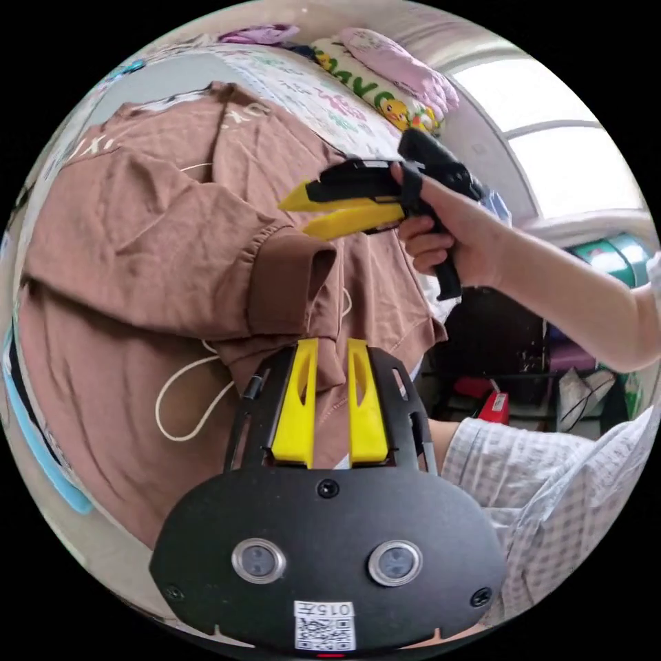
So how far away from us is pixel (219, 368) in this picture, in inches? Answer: about 5.7 in
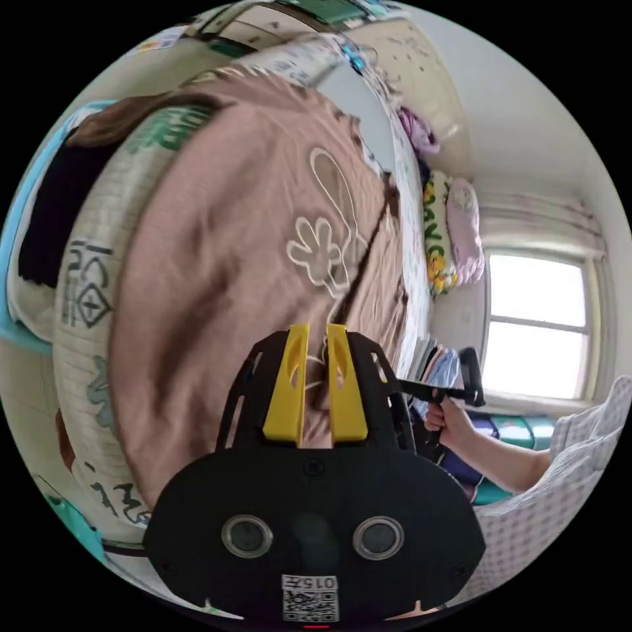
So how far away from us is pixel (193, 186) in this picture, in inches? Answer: about 3.9 in
